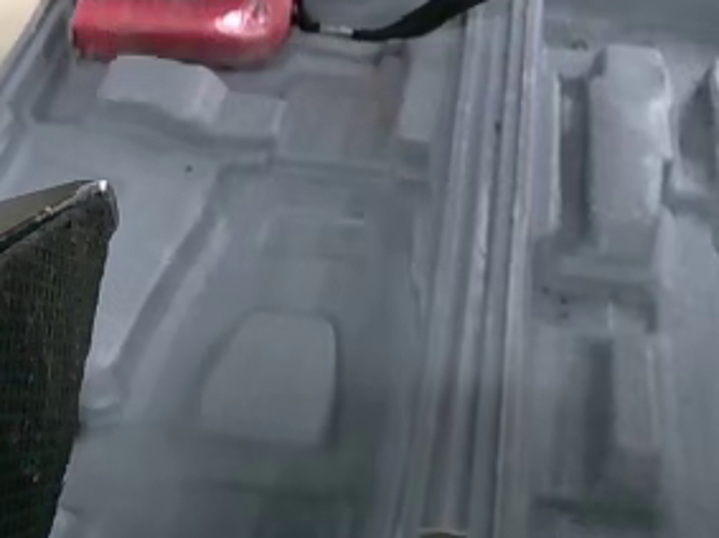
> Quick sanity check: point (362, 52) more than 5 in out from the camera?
Yes.
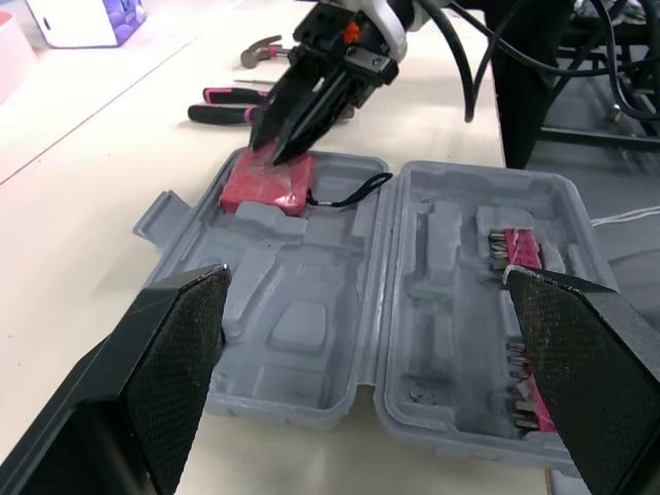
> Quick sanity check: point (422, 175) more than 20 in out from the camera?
No.
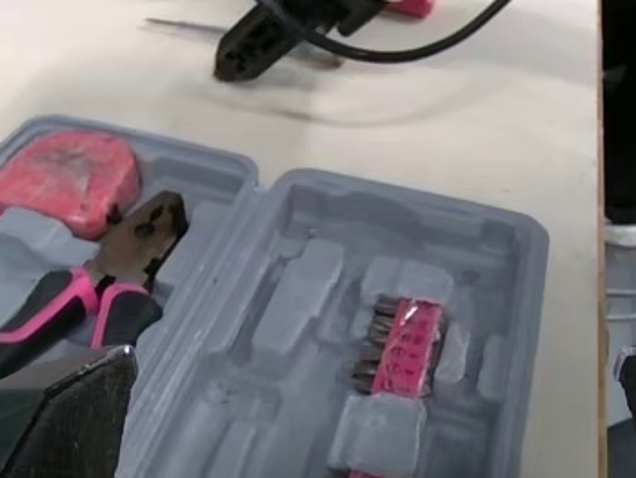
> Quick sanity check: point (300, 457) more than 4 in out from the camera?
Yes.
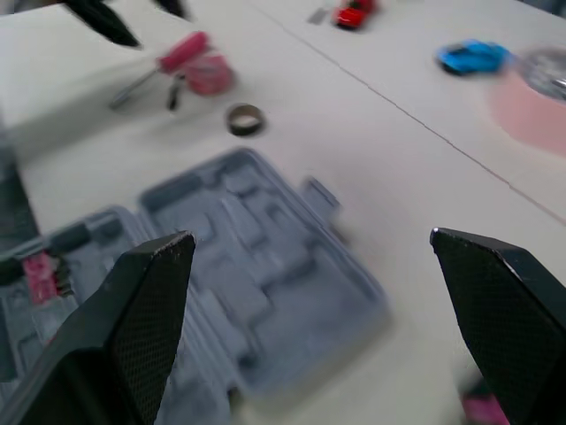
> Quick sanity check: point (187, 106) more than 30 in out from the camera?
No.
